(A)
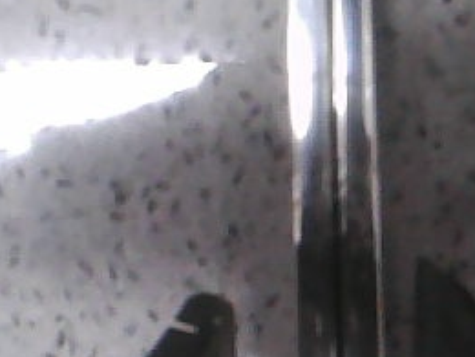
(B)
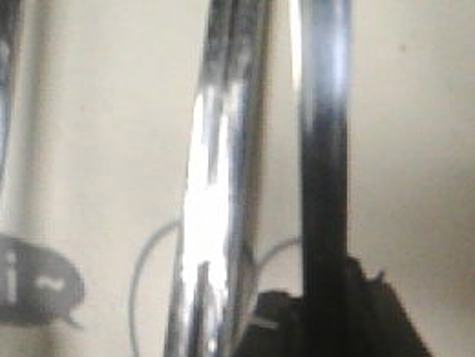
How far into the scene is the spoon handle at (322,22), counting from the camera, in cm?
About 11.3 centimetres.
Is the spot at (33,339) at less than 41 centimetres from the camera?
Yes.
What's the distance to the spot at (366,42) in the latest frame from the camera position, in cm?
About 16.2 centimetres.
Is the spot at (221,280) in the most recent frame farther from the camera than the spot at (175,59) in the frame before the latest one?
Yes.
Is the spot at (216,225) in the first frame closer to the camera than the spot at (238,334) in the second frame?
Yes.
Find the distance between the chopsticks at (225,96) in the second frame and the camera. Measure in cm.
About 17.1 centimetres.
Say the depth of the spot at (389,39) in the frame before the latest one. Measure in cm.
About 12.2 centimetres.
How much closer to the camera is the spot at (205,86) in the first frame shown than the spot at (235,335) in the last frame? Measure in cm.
5.2 centimetres.
